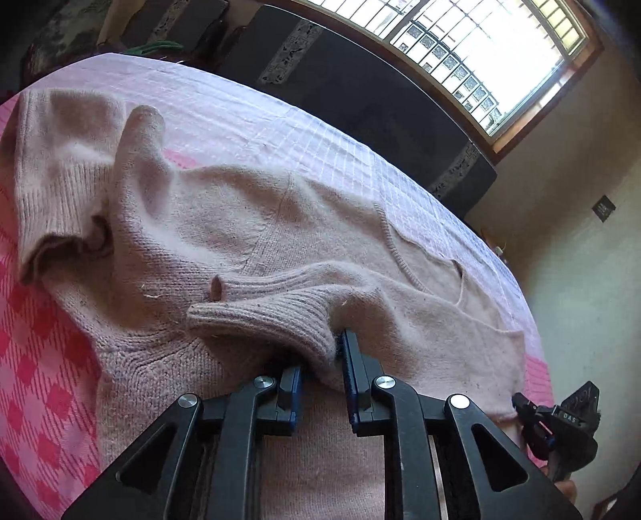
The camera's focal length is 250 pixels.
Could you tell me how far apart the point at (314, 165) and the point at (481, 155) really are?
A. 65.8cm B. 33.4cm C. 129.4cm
C
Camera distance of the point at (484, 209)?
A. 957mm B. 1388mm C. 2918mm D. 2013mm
B
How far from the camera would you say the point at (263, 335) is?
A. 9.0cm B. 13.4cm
A
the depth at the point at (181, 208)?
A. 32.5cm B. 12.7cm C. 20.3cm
B
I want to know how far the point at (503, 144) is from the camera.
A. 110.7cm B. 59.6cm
A
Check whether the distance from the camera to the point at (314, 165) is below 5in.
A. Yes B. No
B
